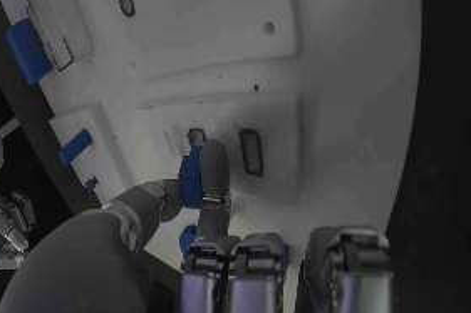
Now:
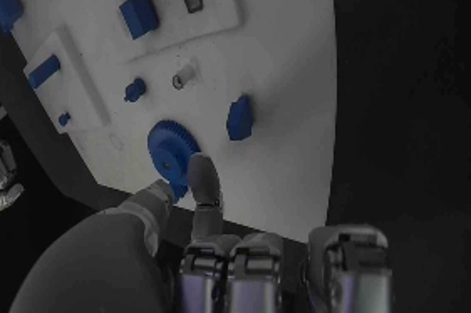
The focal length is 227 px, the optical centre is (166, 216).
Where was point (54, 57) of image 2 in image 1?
[86, 132]
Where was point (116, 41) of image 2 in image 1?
[159, 153]
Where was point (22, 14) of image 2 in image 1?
[51, 73]
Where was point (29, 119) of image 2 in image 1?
[50, 154]
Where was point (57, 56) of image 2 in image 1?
[89, 132]
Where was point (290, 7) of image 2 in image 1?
[348, 203]
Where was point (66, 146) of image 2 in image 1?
[88, 193]
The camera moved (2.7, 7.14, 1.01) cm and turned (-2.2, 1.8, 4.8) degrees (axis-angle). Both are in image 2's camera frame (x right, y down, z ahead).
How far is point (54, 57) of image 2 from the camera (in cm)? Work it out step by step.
In image 1: (86, 132)
Lens distortion: too large to triangulate
Depth ≈ 21.5 cm
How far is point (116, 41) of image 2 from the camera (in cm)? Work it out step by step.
In image 1: (159, 153)
Lens distortion: too large to triangulate
Depth ≈ 16.6 cm
